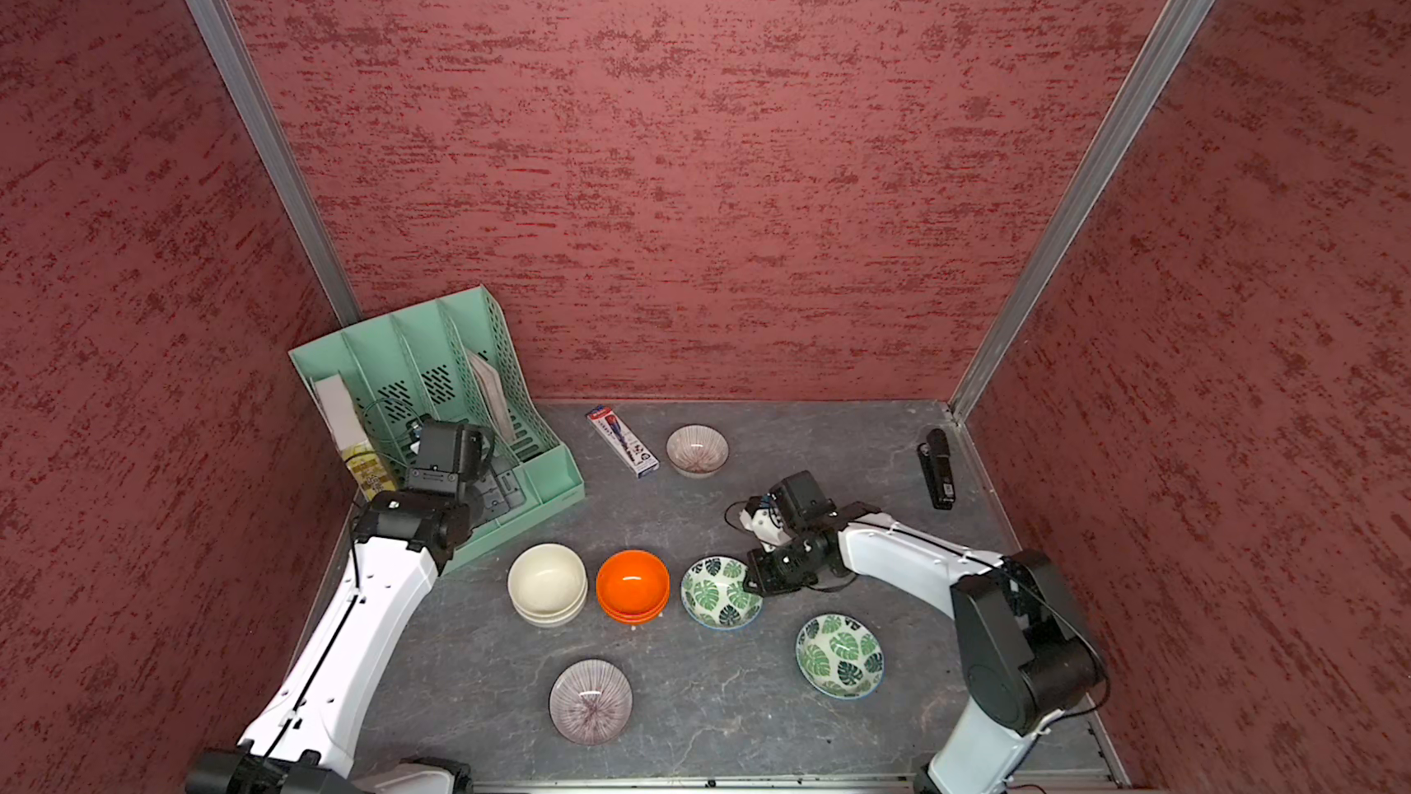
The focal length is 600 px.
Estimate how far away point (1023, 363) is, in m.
1.08
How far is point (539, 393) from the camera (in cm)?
126.1
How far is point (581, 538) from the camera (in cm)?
103.2
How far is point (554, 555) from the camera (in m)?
0.91
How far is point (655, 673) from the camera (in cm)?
88.1
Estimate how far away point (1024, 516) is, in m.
1.07
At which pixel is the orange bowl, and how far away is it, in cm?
(632, 587), 92.8 cm
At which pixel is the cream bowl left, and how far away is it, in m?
(548, 581), 0.927 m
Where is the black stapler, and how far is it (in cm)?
(934, 456), 113.3 cm
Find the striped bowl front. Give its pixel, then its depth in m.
(591, 701), 0.843 m
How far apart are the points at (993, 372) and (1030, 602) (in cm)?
77.4
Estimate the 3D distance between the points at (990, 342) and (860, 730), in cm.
75.5
